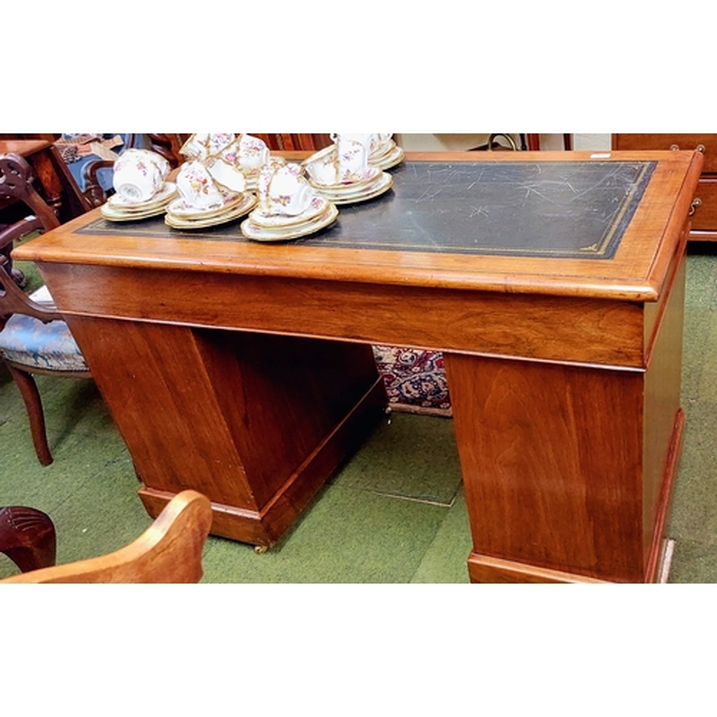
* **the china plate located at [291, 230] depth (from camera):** 2.0 m.
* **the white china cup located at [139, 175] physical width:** 0.1 m.
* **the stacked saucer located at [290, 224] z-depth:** 2.0 m.
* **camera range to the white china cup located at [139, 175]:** 2.2 m.
